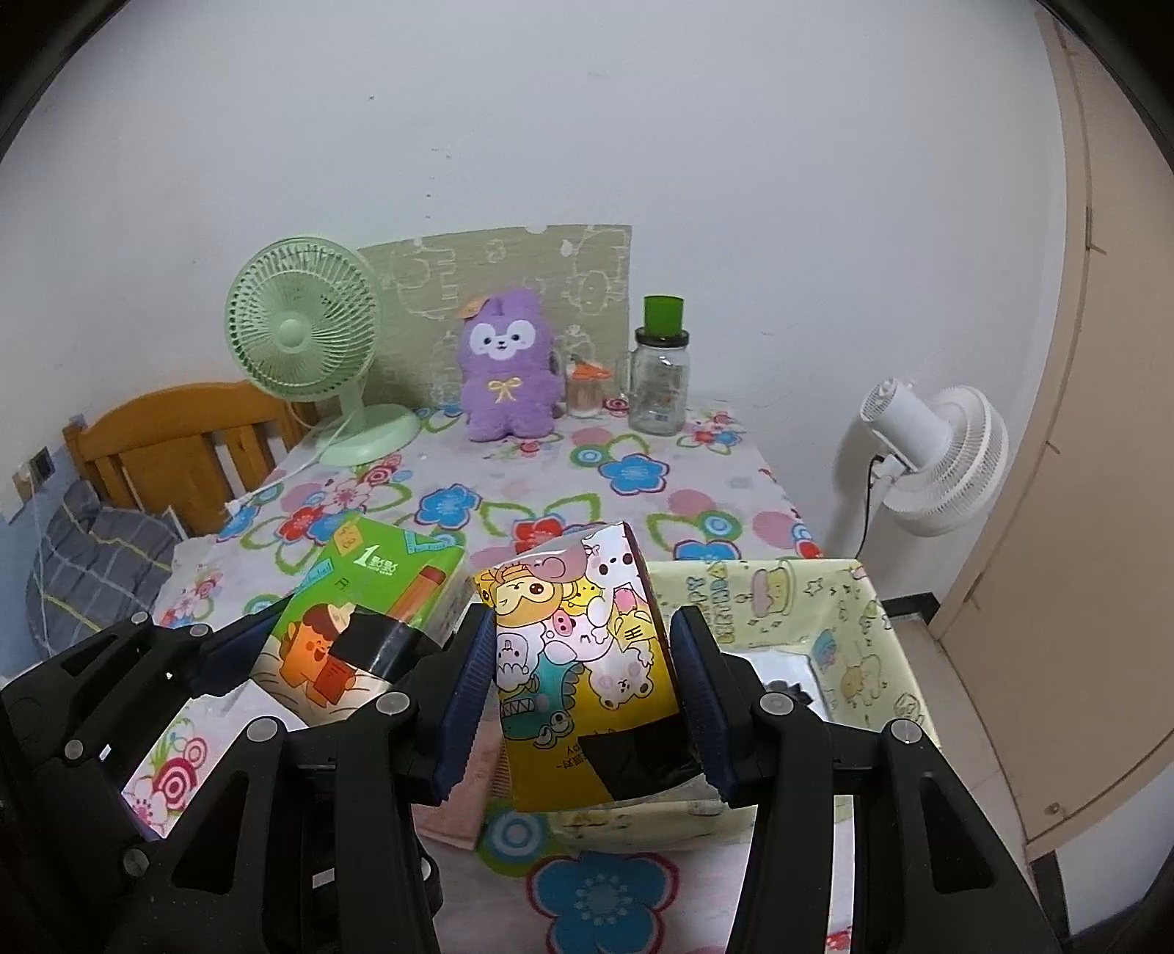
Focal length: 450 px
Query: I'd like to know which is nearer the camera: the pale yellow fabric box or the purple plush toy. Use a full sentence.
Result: Comparing the pale yellow fabric box and the purple plush toy, the smaller distance from the camera belongs to the pale yellow fabric box.
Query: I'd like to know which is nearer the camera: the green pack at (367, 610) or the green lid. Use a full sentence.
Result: Comparing the green pack at (367, 610) and the green lid, the smaller distance from the camera belongs to the green pack.
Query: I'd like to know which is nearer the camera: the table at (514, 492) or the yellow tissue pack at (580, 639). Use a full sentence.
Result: Comparing the table and the yellow tissue pack at (580, 639), the smaller distance from the camera belongs to the yellow tissue pack.
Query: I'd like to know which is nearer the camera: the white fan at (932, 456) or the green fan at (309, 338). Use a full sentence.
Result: Comparing the white fan at (932, 456) and the green fan at (309, 338), the smaller distance from the camera belongs to the green fan.
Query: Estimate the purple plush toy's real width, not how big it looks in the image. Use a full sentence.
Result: The breadth of the purple plush toy is about 5.0 inches.
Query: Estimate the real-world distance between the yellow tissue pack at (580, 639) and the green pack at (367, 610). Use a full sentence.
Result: A straight line from the yellow tissue pack at (580, 639) to the green pack at (367, 610) would be 2.5 inches long.
